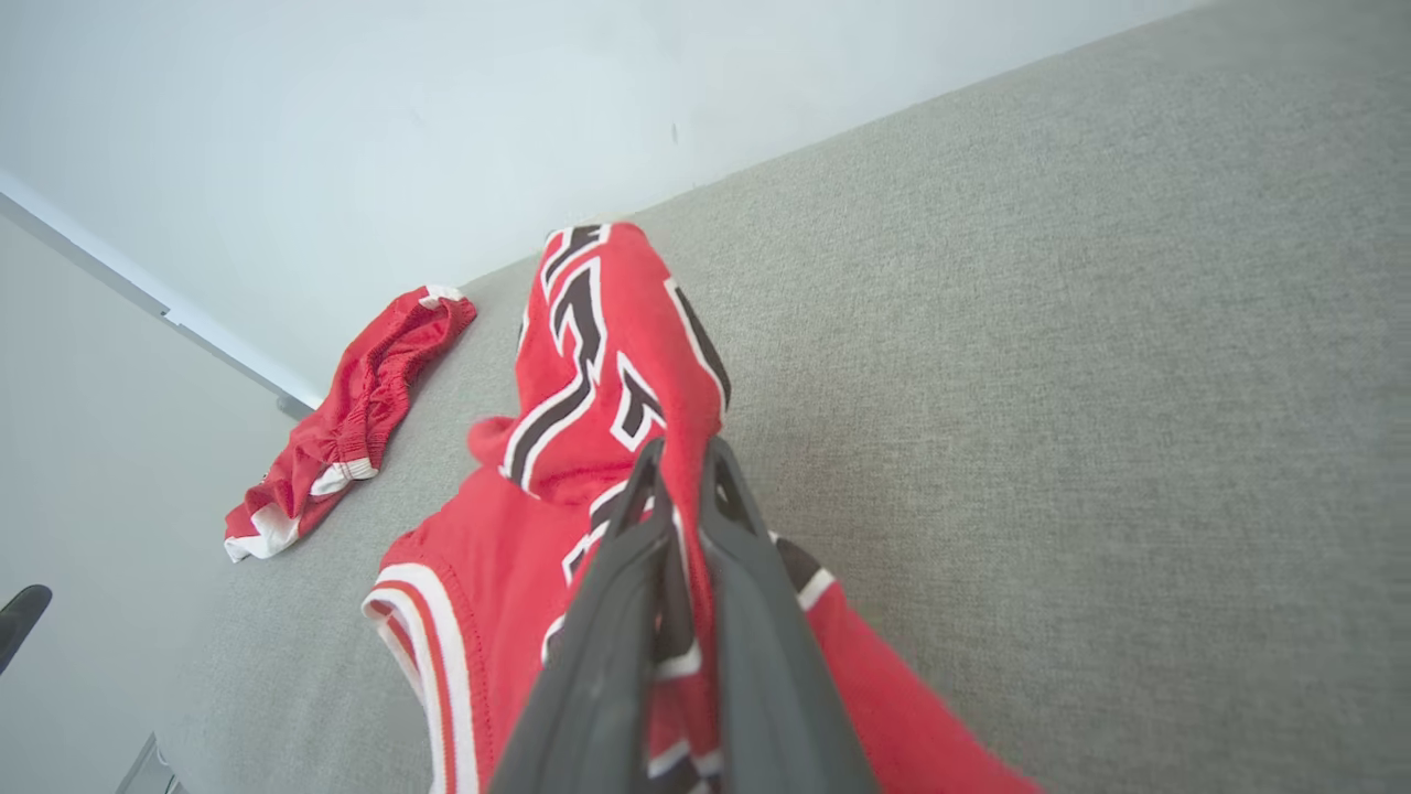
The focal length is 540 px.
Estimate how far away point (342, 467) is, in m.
0.351
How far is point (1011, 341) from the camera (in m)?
0.169
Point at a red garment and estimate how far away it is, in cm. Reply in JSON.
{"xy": [331, 455], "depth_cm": 35.2}
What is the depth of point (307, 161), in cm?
62.9
